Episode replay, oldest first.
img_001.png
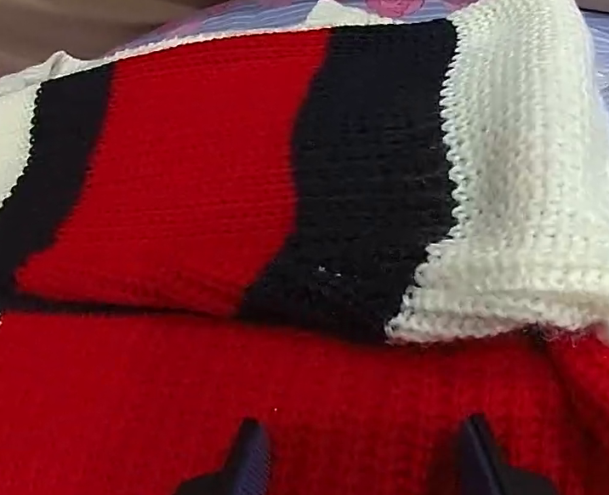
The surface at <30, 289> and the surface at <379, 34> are sixteen centimetres apart.
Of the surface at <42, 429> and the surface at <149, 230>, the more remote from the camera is the surface at <149, 230>.
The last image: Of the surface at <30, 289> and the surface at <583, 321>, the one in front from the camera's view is the surface at <583, 321>.
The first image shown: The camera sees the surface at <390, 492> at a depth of eleven centimetres.
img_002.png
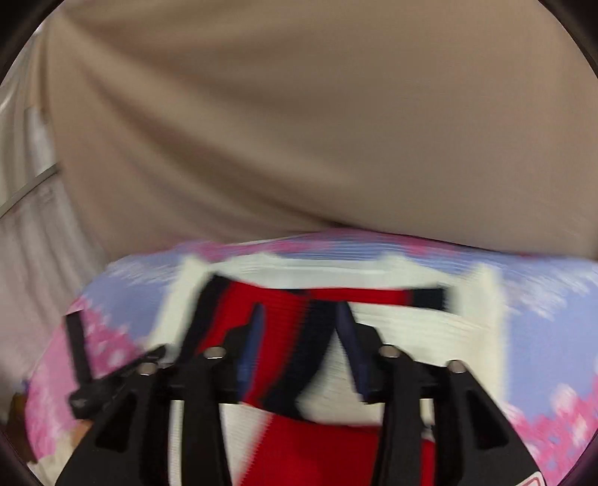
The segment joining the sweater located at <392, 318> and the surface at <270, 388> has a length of seventeen centimetres.
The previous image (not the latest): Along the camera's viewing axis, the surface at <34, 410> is fourteen centimetres out.
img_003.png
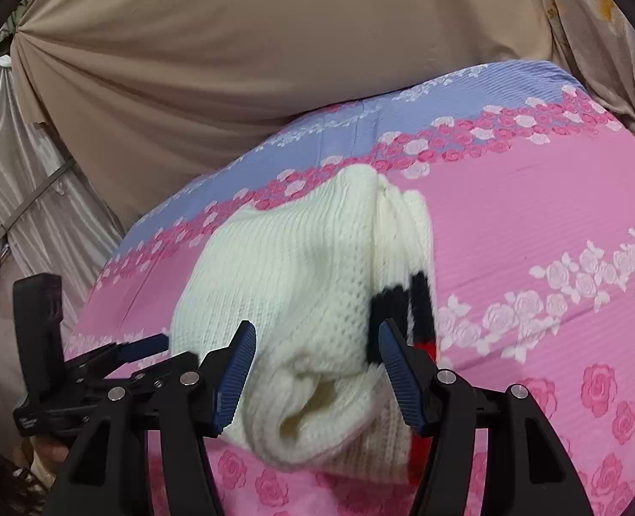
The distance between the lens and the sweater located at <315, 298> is fourteen centimetres.
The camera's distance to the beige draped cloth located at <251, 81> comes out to forty-eight centimetres.
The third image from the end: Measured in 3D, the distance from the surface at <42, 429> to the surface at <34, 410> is one centimetre.
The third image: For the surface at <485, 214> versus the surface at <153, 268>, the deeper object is the surface at <153, 268>.
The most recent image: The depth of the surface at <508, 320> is fifteen centimetres.
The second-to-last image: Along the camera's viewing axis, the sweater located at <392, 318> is twenty-six centimetres out.
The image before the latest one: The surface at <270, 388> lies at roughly twenty-three centimetres from the camera.
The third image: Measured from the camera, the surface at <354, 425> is eleven centimetres away.
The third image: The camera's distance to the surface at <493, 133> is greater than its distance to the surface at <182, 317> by eight centimetres.
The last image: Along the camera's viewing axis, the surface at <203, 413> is six centimetres out.
